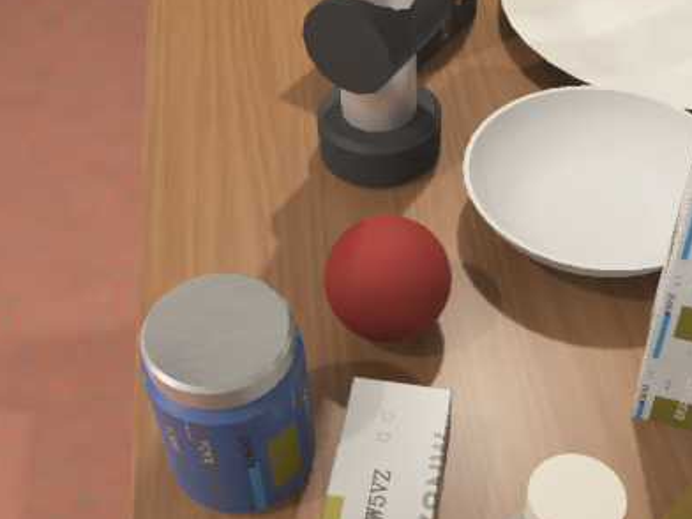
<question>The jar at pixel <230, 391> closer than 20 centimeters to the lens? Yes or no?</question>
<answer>no</answer>
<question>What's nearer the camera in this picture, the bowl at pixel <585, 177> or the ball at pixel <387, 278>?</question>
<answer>the ball</answer>
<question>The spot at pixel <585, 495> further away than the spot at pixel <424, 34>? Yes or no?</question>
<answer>no</answer>
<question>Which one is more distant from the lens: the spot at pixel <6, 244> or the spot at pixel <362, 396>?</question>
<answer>the spot at pixel <6, 244></answer>
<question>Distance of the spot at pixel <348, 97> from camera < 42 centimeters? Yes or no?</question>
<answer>no</answer>
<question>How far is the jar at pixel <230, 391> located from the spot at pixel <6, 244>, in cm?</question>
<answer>142.1 centimeters</answer>
